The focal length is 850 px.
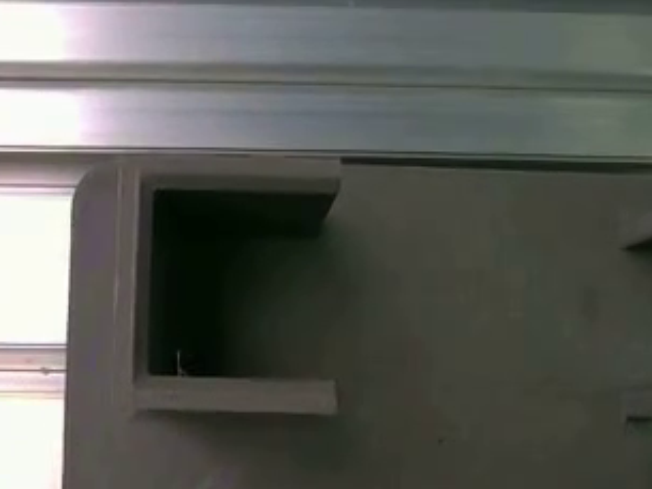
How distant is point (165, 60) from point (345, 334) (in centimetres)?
6.8

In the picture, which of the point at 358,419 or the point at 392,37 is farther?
the point at 392,37

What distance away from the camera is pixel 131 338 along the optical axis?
0.121 meters

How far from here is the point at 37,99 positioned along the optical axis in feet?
0.570

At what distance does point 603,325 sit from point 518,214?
27mm

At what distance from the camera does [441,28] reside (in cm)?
18.5

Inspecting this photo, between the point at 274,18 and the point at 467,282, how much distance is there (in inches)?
2.66

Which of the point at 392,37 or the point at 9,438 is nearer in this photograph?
the point at 9,438

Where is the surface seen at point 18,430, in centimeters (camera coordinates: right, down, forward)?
(-6.1, 3.7, 16.2)

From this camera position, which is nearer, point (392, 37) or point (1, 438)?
point (1, 438)

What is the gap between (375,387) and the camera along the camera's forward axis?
16.4cm

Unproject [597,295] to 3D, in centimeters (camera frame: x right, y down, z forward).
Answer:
(5.3, 1.0, 17.1)

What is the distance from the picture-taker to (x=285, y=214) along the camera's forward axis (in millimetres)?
148

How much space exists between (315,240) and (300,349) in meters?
0.022

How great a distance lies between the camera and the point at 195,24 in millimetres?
180

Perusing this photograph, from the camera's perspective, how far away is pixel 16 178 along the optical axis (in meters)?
0.172

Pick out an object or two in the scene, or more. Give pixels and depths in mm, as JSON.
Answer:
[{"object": "grey moulded fixture", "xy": [531, 466], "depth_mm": 165}]

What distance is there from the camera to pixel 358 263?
6.62 inches
